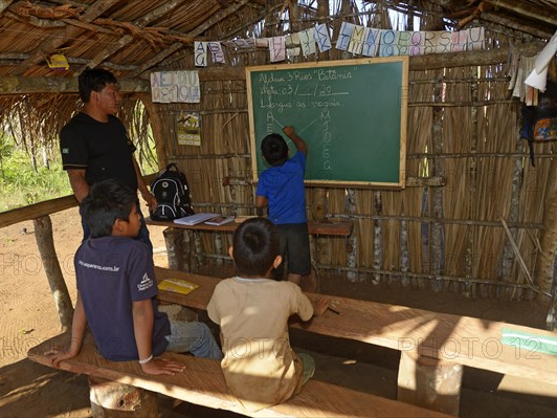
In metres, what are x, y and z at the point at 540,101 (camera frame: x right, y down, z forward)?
(2.23, -0.92, 3.61)

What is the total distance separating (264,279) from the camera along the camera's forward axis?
2081 mm

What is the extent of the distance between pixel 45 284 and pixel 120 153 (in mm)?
2793

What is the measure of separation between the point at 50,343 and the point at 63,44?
2.55 meters

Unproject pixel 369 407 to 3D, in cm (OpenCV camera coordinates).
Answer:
(43, 94, 203)

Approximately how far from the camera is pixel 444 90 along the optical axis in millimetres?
4061

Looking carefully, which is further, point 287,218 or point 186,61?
point 186,61

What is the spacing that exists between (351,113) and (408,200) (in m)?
1.09

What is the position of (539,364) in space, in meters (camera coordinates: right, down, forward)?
(1.26, 0.75, 2.06)

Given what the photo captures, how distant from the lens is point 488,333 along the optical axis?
2.34m

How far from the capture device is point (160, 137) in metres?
5.37

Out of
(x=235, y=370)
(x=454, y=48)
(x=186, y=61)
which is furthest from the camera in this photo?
(x=186, y=61)

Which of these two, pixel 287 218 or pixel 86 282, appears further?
pixel 287 218

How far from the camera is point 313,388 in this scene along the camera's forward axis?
218 centimetres

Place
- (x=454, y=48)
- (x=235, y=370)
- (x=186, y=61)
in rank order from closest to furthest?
1. (x=235, y=370)
2. (x=454, y=48)
3. (x=186, y=61)

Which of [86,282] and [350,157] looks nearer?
[86,282]

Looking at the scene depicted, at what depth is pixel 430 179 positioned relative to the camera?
4.31 metres

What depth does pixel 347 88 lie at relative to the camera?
4.29 metres

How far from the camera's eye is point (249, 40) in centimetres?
449

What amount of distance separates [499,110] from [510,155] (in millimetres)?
436

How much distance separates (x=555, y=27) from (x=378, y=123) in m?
1.62

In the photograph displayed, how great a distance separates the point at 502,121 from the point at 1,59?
14.3ft

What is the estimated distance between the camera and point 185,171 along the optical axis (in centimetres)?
543
